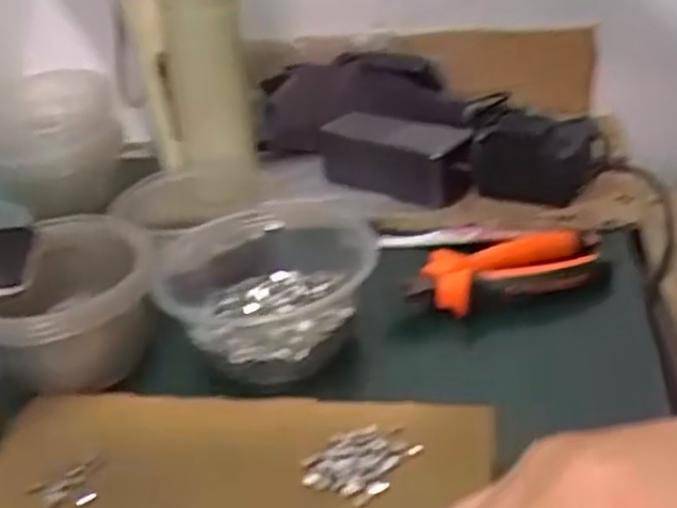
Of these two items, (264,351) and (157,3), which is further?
(157,3)

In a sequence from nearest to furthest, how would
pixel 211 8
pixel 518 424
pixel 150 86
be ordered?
1. pixel 518 424
2. pixel 211 8
3. pixel 150 86

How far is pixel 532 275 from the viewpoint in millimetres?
508

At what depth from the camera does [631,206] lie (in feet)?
1.959

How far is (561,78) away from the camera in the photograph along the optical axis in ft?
2.632

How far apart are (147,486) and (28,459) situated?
75mm

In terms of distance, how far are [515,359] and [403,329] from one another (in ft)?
0.255

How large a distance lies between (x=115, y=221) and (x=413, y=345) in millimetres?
208

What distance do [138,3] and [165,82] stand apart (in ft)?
0.220

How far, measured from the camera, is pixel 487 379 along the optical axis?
52.3 cm

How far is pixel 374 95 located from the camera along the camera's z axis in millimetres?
721

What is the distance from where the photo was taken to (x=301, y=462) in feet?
1.295

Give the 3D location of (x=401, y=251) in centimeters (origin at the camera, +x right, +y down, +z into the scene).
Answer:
(4.7, -0.2, 59.5)

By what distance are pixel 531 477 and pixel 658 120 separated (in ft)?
1.853

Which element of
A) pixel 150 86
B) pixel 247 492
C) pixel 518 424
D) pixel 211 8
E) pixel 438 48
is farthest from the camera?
pixel 438 48

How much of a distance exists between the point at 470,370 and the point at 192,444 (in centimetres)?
20.0

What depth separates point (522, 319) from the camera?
0.512m

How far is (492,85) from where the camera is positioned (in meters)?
0.809

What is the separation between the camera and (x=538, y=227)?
57.5 centimetres

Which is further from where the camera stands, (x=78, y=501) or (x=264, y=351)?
(x=264, y=351)

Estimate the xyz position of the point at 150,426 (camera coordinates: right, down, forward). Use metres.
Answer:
(-0.101, 0.093, 0.422)

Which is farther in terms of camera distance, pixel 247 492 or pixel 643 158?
pixel 643 158

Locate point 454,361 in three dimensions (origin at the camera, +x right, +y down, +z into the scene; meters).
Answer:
(0.076, 0.070, 0.518)
